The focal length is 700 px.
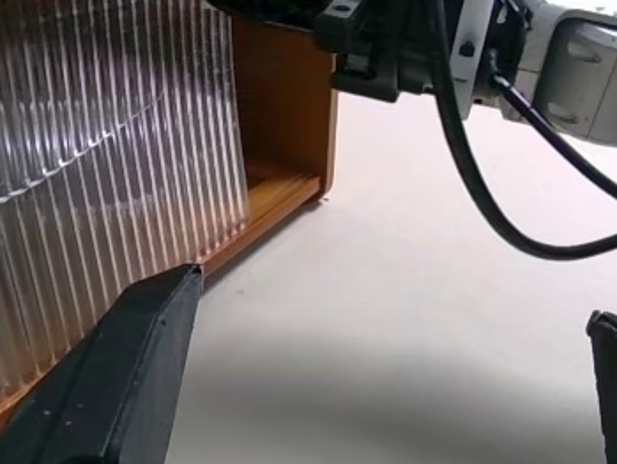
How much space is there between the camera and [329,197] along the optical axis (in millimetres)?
436

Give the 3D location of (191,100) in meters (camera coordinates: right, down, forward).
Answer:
(-0.046, -0.052, 0.284)

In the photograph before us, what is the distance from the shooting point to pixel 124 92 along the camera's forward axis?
0.818ft

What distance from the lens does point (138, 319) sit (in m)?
0.085

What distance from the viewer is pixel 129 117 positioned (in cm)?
25.5

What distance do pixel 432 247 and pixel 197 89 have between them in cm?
17.0

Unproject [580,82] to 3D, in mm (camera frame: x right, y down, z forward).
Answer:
(95, -52, 240)

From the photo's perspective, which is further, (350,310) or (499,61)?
(350,310)

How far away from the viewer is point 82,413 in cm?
7.1

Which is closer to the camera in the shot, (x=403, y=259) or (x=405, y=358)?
(x=405, y=358)

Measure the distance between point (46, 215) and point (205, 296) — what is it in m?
0.119

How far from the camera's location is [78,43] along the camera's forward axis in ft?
0.740

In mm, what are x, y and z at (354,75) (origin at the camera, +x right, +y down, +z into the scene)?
(17, -56, 253)

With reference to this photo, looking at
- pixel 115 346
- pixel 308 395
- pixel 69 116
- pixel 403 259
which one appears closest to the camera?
pixel 115 346

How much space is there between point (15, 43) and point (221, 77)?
4.13 inches

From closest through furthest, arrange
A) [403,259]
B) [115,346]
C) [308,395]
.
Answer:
[115,346] → [308,395] → [403,259]

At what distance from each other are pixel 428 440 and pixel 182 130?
0.511 feet

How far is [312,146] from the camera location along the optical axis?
0.406m

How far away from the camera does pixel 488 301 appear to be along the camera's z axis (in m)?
0.348

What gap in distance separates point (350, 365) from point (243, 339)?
5.0 cm

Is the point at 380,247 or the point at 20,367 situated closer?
the point at 20,367

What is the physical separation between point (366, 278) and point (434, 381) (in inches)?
3.15

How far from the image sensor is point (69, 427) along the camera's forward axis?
0.069 meters
